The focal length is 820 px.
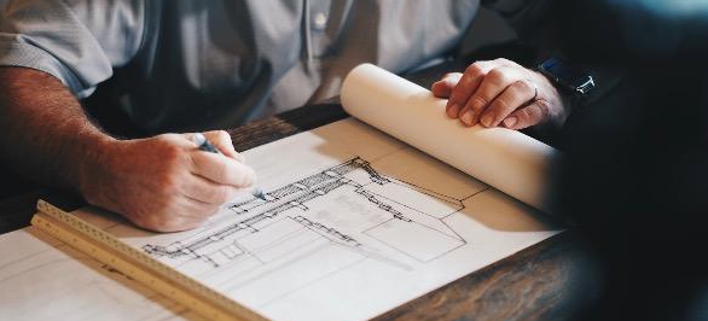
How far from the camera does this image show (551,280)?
2.81 ft

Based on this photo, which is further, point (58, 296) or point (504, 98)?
point (504, 98)

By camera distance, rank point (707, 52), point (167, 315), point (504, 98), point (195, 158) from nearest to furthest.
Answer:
point (167, 315) → point (195, 158) → point (504, 98) → point (707, 52)

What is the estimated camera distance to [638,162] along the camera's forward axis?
3.56 ft

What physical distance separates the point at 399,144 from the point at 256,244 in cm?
32

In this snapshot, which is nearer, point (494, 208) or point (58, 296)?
point (58, 296)

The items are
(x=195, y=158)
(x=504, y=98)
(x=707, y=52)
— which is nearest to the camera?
(x=195, y=158)

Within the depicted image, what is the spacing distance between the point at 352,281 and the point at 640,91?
0.68 m

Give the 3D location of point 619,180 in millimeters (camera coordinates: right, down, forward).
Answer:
(337, 25, 1056)

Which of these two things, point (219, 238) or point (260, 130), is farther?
point (260, 130)

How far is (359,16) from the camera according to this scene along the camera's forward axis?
1.54 m

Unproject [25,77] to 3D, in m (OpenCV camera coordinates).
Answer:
(-0.48, -0.12, 1.19)

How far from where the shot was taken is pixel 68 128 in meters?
1.08

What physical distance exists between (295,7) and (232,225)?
0.59 metres

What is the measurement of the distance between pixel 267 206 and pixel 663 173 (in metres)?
0.51

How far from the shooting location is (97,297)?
830 mm

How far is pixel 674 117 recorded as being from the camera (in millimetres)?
1196

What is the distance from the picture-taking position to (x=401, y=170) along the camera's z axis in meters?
1.10

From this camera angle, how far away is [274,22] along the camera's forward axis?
1436 mm

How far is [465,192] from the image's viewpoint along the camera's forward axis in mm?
1047

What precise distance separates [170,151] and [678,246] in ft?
1.95

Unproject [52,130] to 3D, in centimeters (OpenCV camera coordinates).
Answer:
(-40, -4, 109)

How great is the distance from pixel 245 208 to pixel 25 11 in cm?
50
